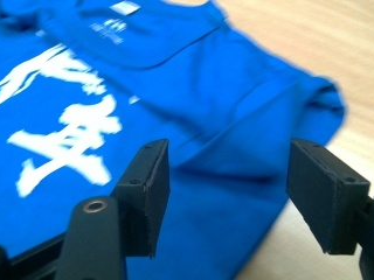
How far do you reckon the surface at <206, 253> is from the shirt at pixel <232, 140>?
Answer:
53 millimeters
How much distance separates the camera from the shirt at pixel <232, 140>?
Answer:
119 millimeters
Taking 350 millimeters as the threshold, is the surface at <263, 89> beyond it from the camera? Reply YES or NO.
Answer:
NO
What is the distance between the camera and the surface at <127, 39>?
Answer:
185 millimeters
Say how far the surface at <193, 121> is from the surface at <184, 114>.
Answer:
7 millimeters
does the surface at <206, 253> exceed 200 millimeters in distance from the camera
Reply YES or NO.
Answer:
NO
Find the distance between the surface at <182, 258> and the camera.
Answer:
112 millimeters
